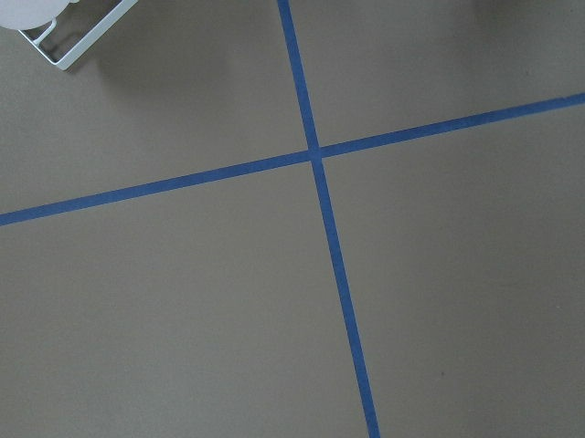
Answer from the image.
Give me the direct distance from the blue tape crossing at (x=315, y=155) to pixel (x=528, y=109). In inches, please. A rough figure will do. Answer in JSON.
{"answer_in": 8}

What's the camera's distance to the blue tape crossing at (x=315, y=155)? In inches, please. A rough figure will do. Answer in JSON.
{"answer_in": 15}

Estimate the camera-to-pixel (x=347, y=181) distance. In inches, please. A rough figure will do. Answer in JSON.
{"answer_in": 15}

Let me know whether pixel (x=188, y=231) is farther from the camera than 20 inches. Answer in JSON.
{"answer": false}

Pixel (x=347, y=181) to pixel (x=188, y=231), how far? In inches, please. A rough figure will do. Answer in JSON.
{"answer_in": 6}

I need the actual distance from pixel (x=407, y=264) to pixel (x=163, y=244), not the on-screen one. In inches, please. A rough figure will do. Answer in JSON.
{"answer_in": 9}

